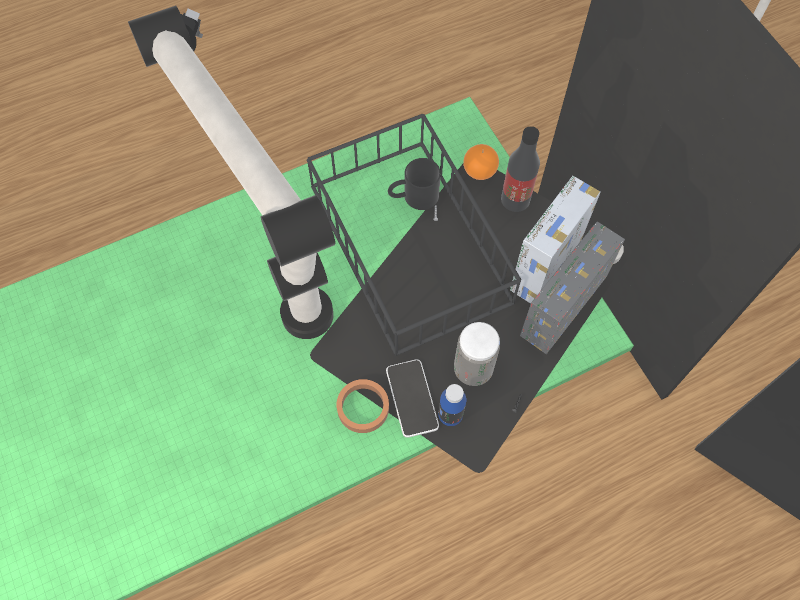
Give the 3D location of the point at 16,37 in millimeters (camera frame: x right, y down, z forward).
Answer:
(-1264, -865, 2850)

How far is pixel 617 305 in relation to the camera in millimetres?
2338

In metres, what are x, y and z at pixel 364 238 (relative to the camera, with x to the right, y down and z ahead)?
(-0.072, -0.124, 1.750)

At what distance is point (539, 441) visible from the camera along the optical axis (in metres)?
2.282

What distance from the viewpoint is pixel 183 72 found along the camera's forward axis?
53.43 inches

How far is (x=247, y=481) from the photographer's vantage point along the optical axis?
154.3 centimetres

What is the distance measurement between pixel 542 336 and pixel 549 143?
48.48 inches

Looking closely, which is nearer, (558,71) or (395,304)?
(395,304)

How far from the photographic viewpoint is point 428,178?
5.875 feet

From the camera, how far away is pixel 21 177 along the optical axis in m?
2.622

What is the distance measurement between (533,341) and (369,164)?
0.513 m

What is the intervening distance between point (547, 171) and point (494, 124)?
38.5cm

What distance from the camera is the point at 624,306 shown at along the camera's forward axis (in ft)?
7.547

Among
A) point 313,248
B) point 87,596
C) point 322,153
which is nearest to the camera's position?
point 313,248

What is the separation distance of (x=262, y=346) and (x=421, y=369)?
0.307m

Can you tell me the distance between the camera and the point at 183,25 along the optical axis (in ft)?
4.624
